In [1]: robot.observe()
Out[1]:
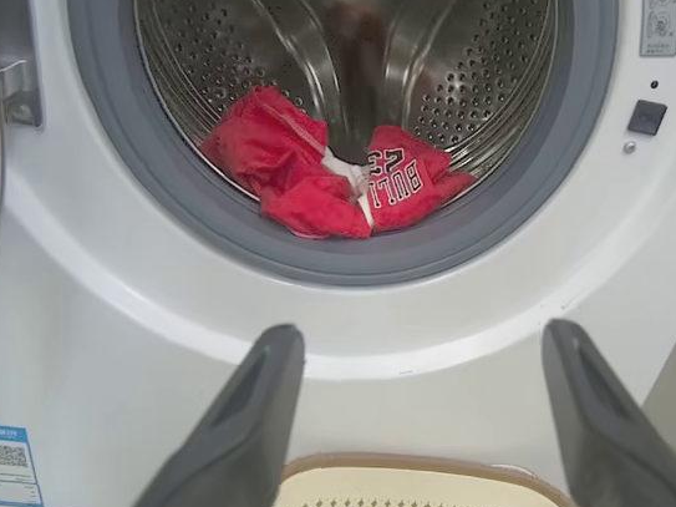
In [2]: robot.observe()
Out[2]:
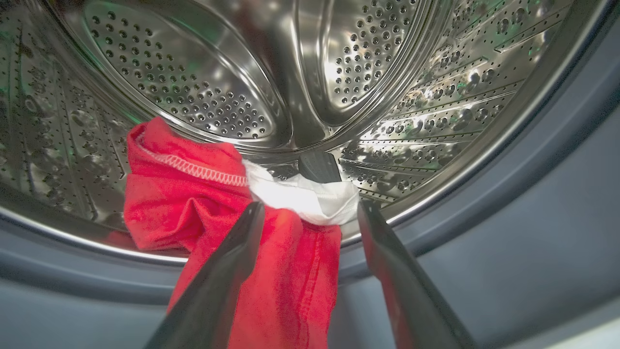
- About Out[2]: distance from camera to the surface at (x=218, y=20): 29.6 cm
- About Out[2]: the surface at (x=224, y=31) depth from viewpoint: 30.6 cm
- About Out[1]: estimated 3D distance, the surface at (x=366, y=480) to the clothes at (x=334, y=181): 26.5 cm
